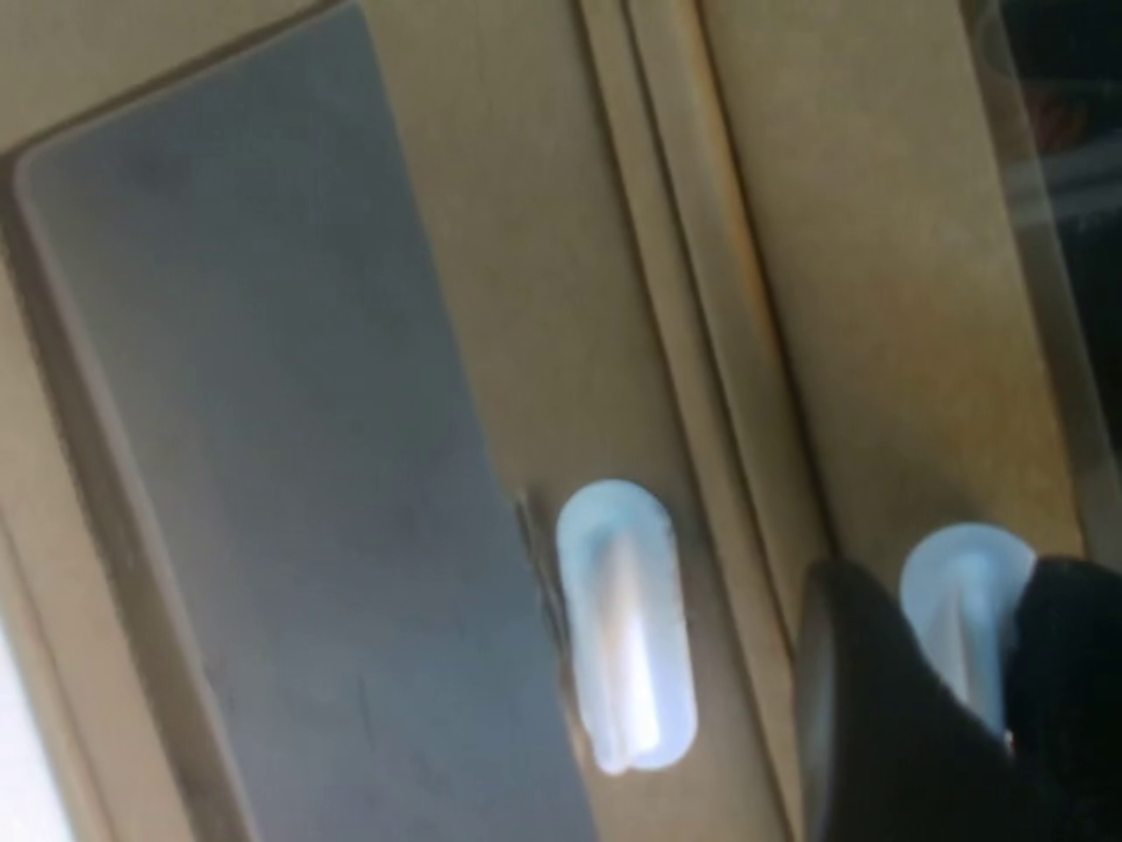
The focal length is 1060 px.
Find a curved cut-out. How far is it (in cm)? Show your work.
Pixel: (617, 553)
Opposite edges: (607, 482), (646, 769)
Size in the image = sqrt((646 - 607)**2 + (769 - 482)**2) = 290 px
Physical size ~ 3.8 cm
Distance from the camera = focal length * physical size / size in the image = 1060 * 3.8 / 290 = 13.9 cm
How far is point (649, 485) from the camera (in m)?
0.130
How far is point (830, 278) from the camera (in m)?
0.118
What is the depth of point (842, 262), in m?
0.118
